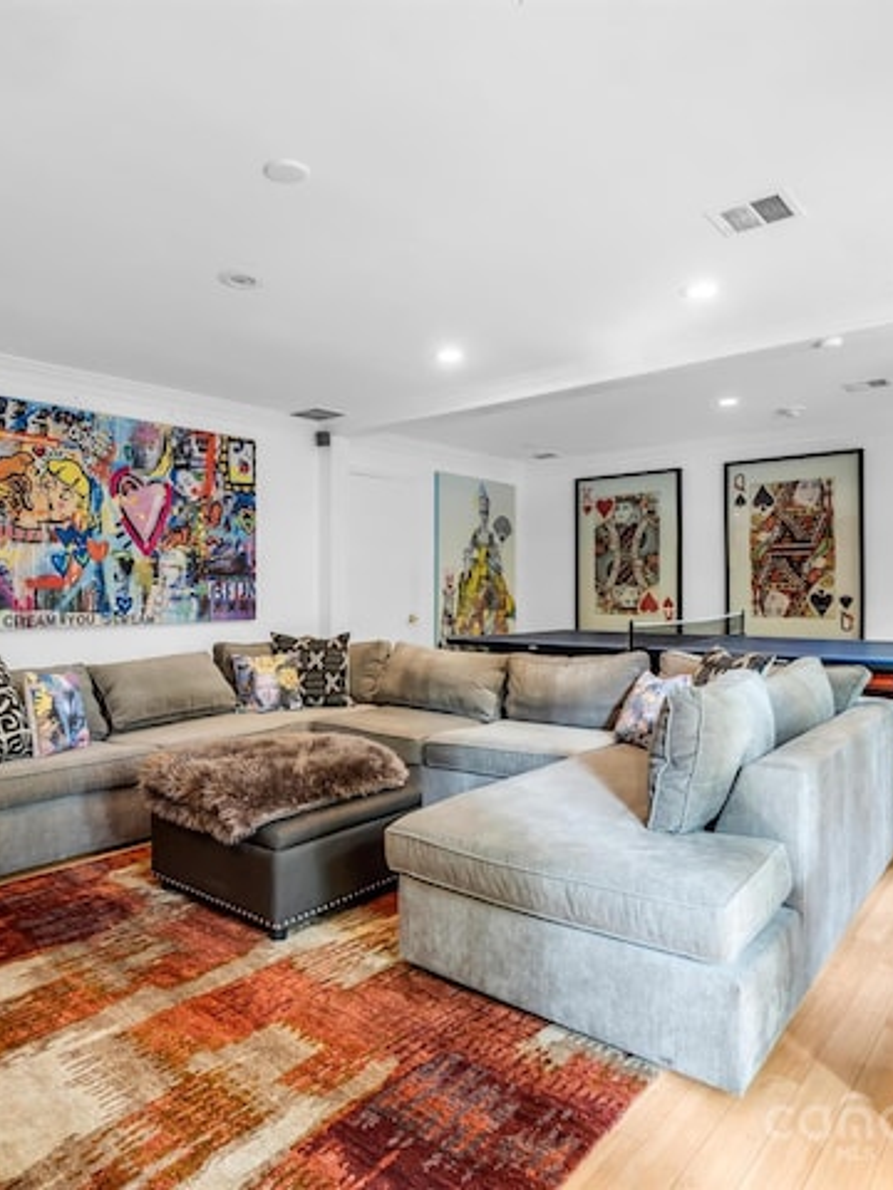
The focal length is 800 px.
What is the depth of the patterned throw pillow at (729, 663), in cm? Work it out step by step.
Endpoints: (696, 672), (776, 657)
True span ≈ 35.2 cm
Span in pixels = √((776 − 696)² + (672 − 657)²) = 81 px
Depth = focal length × true span / span in pixels = 800 × 35.2 / 81 = 347.7 cm
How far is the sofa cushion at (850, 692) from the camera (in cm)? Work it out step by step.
Endpoints: (840, 665), (840, 714)
True span ≈ 19.9 cm
Span in pixels = 714 − 665 = 49 px
Depth = focal length × true span / span in pixels = 800 × 19.9 / 49 = 324.9 cm
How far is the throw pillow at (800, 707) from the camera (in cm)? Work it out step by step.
Endpoints: (787, 665), (808, 731)
True span ≈ 24.6 cm
Span in pixels = √((808 − 787)² + (731 − 665)²) = 69 px
Depth = focal length × true span / span in pixels = 800 × 24.6 / 69 = 285.2 cm
